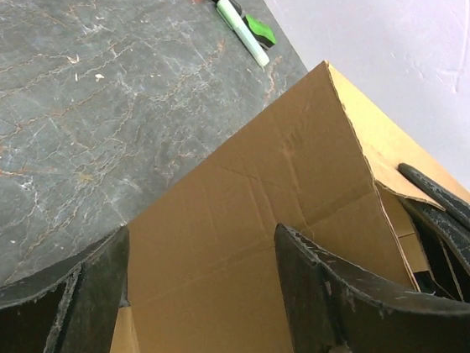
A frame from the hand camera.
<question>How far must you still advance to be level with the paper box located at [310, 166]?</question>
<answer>16mm</answer>
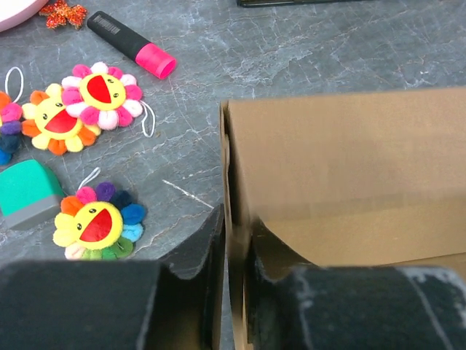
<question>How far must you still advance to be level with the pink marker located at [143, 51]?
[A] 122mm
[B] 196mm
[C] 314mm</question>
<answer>[B] 196mm</answer>
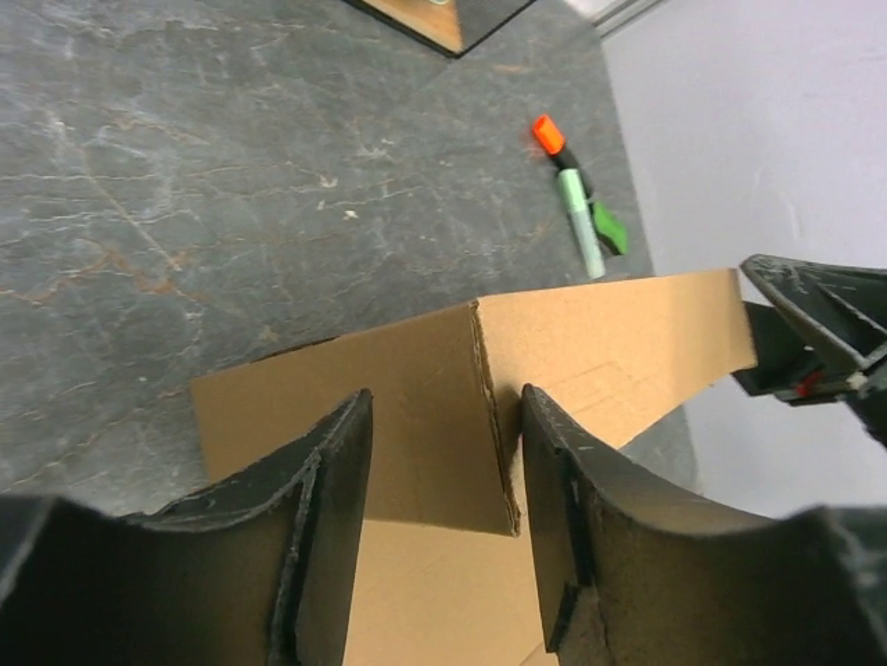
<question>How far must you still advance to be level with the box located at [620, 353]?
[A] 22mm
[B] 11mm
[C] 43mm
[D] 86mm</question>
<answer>[C] 43mm</answer>
